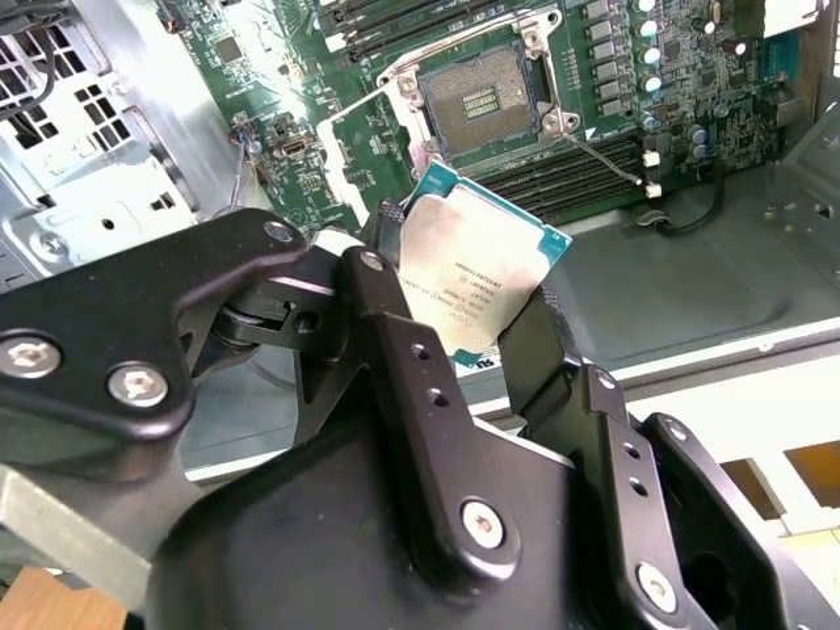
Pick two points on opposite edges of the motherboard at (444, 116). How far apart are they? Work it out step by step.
True size ≈ 30.7 cm
Edges: (225, 116), (782, 116)
Apparent size = 782 − 225 = 557 px
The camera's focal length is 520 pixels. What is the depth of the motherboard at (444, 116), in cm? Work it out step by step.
Distance from the camera = focal length × true size / apparent size = 520 × 30.7 / 557 = 28.7 cm
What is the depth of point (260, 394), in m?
0.306
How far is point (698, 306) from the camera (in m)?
0.244
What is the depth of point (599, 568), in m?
0.071
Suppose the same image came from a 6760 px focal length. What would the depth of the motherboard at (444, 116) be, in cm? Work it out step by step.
Distance from the camera = focal length × true size / apparent size = 6760 × 30.7 / 557 = 372.6 cm
